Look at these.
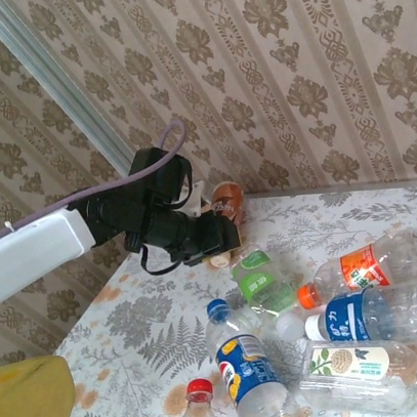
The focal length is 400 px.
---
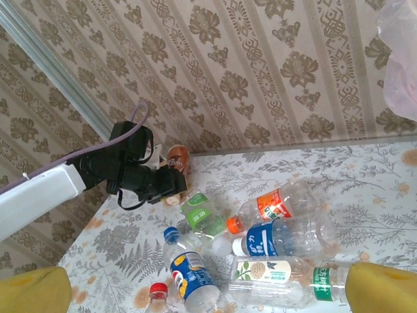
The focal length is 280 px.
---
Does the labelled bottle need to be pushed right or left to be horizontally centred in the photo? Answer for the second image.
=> left
